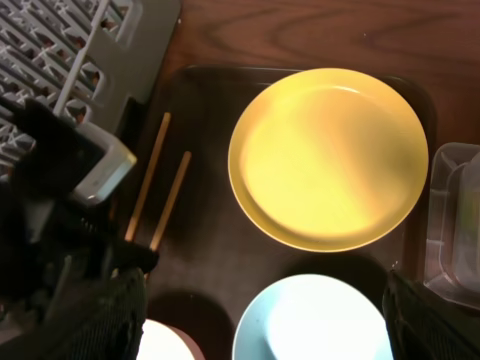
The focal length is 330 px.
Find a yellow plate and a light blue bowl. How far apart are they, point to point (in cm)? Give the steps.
Yellow plate: at (329, 153), depth ≈ 32.3 cm
Light blue bowl: at (311, 319), depth ≈ 27.9 cm
Difference across the image ≈ 14.9 cm
Depth difference = 32.3 - 27.9 = 4.4 cm
Total distance = √(difference across the image² + depth difference²) = √(14.9² + 4.4²) = 15.5 cm
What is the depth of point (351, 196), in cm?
30.5
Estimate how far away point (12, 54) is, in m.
0.42
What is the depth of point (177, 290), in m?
0.31
